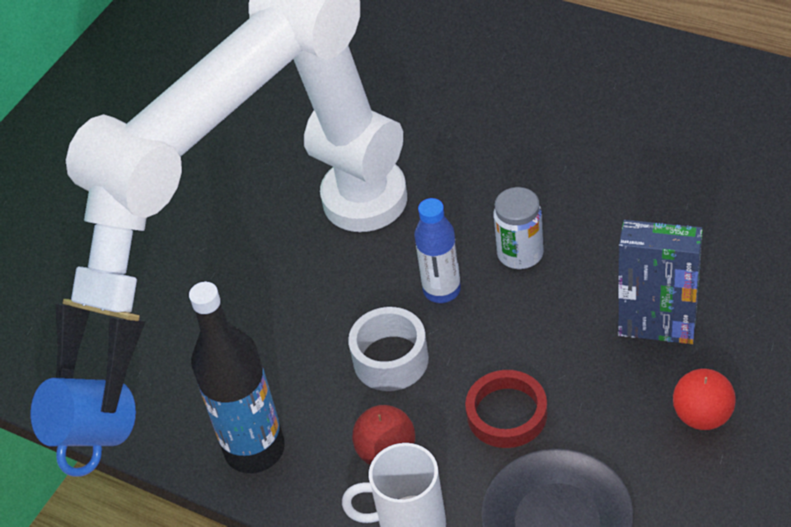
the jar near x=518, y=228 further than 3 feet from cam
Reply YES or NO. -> YES
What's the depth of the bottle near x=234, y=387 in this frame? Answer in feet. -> I'd say 5.5 feet.
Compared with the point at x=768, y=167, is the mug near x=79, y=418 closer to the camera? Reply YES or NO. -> YES
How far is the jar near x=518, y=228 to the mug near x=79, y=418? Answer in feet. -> Approximately 2.0 feet.
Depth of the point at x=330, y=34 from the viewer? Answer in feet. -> I'd say 5.7 feet.
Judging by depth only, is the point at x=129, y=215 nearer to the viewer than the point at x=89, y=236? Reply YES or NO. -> YES
